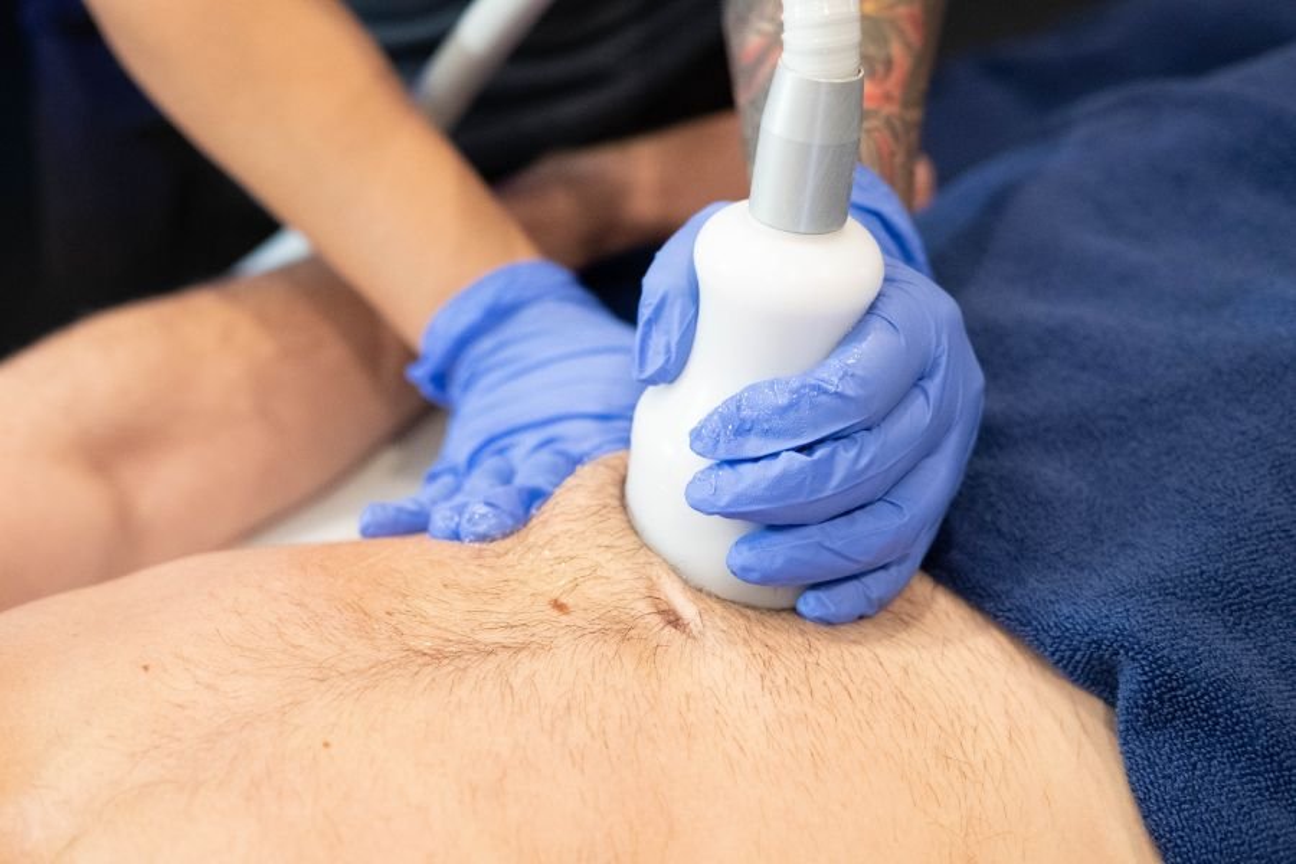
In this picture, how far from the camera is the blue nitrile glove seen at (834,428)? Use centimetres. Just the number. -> 57.0
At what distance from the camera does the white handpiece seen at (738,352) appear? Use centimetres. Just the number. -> 55.9
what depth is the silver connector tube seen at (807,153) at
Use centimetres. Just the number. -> 53.2
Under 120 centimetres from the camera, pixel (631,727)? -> Yes
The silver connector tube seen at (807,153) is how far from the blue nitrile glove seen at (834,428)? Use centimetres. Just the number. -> 9.2
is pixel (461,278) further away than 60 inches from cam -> No
